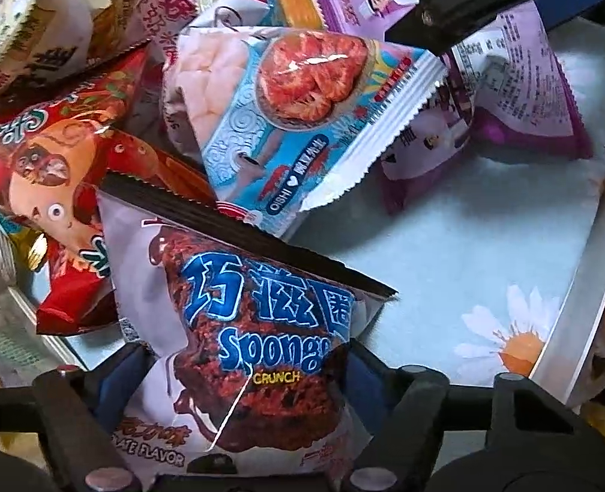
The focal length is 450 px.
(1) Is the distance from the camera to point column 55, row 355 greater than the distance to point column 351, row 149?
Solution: yes
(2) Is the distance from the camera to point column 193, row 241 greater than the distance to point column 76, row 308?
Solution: no
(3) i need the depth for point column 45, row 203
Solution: 130 mm
